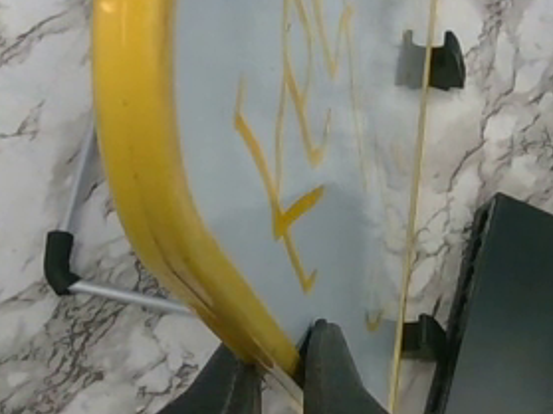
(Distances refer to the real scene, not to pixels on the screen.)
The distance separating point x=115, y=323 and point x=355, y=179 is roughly 17.7cm.
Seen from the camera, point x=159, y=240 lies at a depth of 8.1cm.
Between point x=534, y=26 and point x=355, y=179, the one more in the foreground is point x=355, y=179.
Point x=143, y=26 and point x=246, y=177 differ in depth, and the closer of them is point x=143, y=26.
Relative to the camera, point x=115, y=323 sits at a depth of 32.4cm.
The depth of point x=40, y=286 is 32.4cm.
